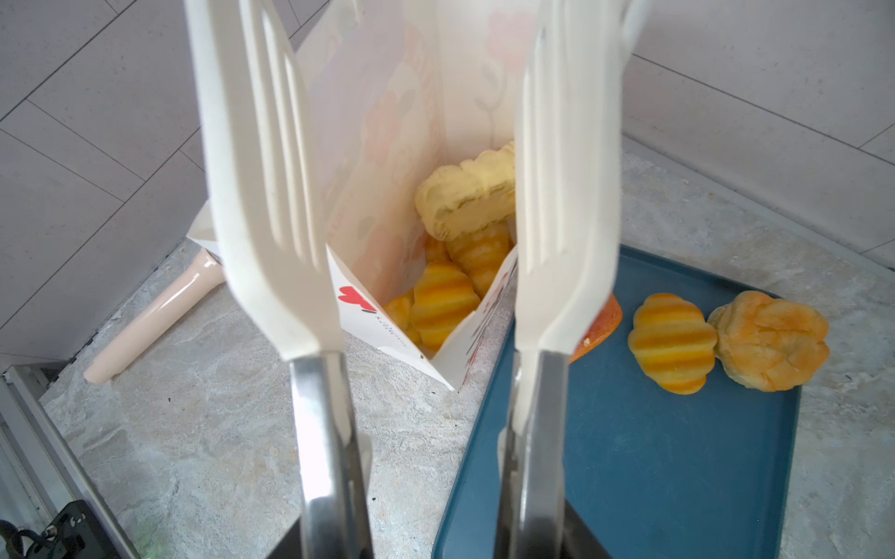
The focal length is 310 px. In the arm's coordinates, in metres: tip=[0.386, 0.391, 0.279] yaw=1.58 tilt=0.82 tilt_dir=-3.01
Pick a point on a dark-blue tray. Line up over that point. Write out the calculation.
Dark-blue tray: at (678, 464)
Going straight down, the gripper lands at: (459, 439)
Error right in the image: about 0.209 m
Error up in the image: about -0.021 m
Image right, in the arm's axes = (cos(yaw), sin(yaw)) = (cos(1.58), sin(1.58)) = (-0.009, 1.000)
Image up, in the arm's axes = (-sin(yaw), cos(yaw)) = (-1.000, -0.009)
Move = error right * image right + error up * image up = 0.209 * (-0.009, 1.000) + (-0.021) * (-1.000, -0.009) = (0.019, 0.209) m
New position = tip + move = (0.386, 0.391) + (0.019, 0.209) = (0.405, 0.600) m
Length of the move = sqrt(0.019^2 + 0.209^2) = 0.210 m
Lined up before the move (within 0.02 m)? 0.210 >= 0.02, so no
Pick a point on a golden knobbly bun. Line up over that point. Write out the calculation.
Golden knobbly bun: at (772, 350)
Going straight down, the gripper lands at: (459, 439)
Error right in the image: about 0.281 m
Error up in the image: about 0.070 m
Image right, in the arm's axes = (cos(yaw), sin(yaw)) = (cos(1.58), sin(1.58)) = (-0.009, 1.000)
Image up, in the arm's axes = (-sin(yaw), cos(yaw)) = (-1.000, -0.009)
Move = error right * image right + error up * image up = 0.281 * (-0.009, 1.000) + 0.070 * (-1.000, -0.009) = (-0.073, 0.280) m
New position = tip + move = (0.386, 0.391) + (-0.073, 0.280) = (0.313, 0.671) m
Length of the move = sqrt((-0.073)^2 + 0.280^2) = 0.289 m
Lined up before the move (within 0.02 m)? 0.289 >= 0.02, so no
